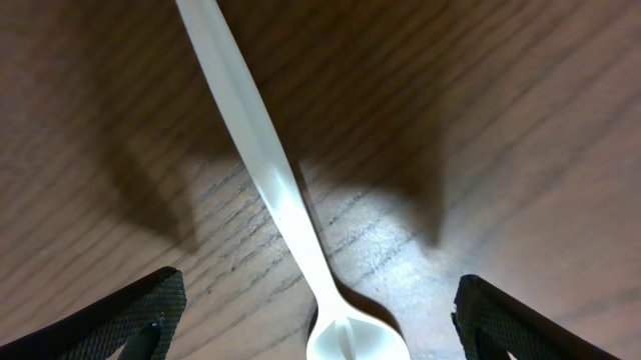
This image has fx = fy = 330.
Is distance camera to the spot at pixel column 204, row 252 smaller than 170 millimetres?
yep
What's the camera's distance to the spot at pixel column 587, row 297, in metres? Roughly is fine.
approximately 0.12 metres
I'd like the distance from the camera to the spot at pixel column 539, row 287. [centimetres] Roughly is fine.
approximately 11 centimetres
